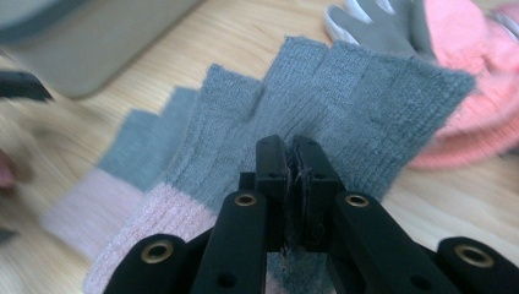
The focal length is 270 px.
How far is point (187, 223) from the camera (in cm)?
14.1
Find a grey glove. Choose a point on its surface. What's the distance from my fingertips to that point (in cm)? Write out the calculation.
Where the fingertips would meet: pixel (279, 167), depth ~ 11.2 cm
Grey glove: pixel (382, 25), depth ~ 22.8 cm
Ahead = object depth - fingertip depth = 22.8 - 11.2 = 11.6 cm
Right of the fingertips ~ 9.8 cm
Down from the fingertips ~ -11.4 cm
Straight-line distance = sqrt(ahead**2 + right**2 + down**2) = sqrt(11.6**2 + 9.8**2 + (-11.4)**2) = 19.0 cm
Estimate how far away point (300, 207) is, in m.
0.080
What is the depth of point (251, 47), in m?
0.283
